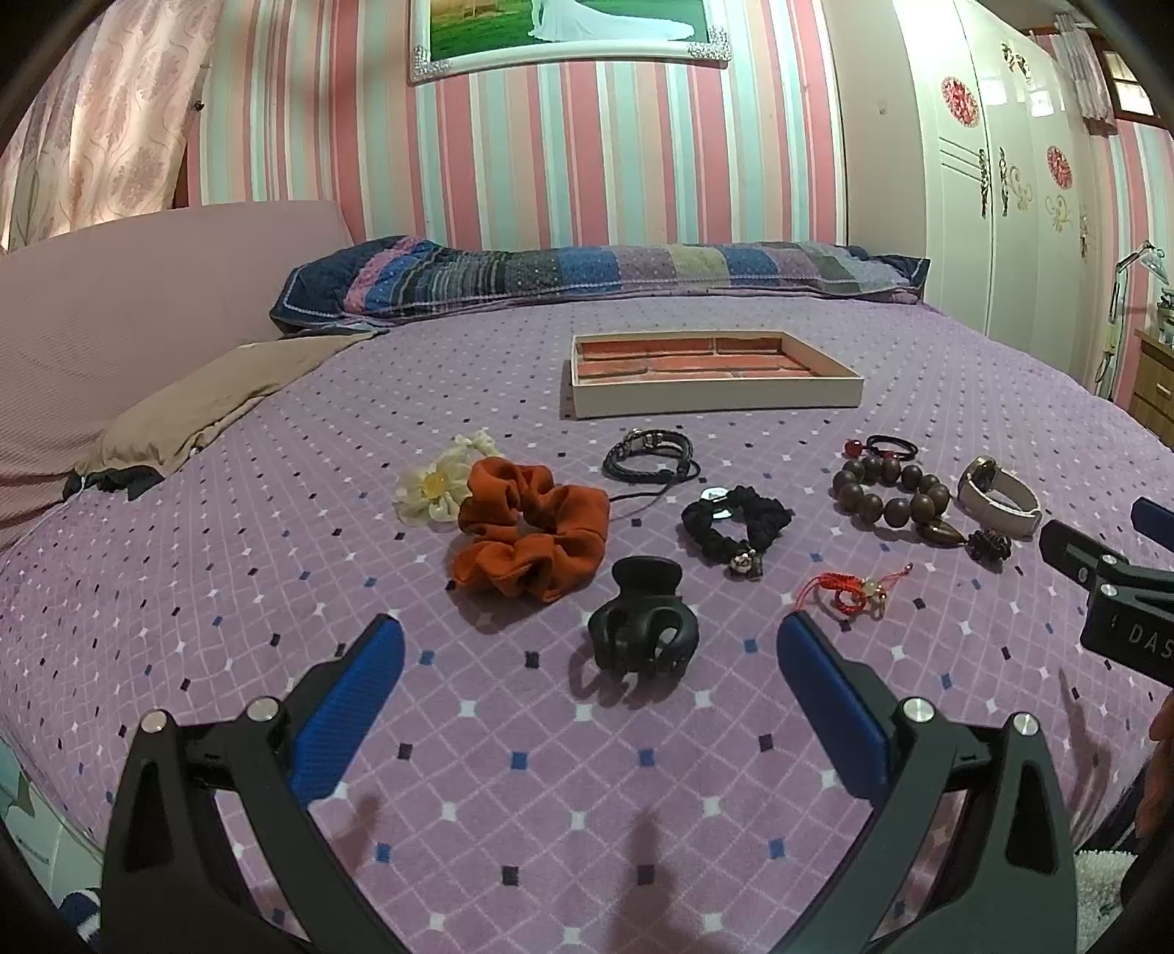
Of the orange scrunchie at pixel (556, 561) and the black scrunchie at pixel (764, 518), how many sit further right in the photo than the black scrunchie at pixel (764, 518): none or one?
none
If the black scrunchie at pixel (764, 518) were pushed straight away from the orange scrunchie at pixel (556, 561), which way would it move from the camera's view, right or left?
right
For a person standing where the camera is and facing the same way, which hand, right or left, is nearer to the tan cloth at pixel (258, 365)?
left
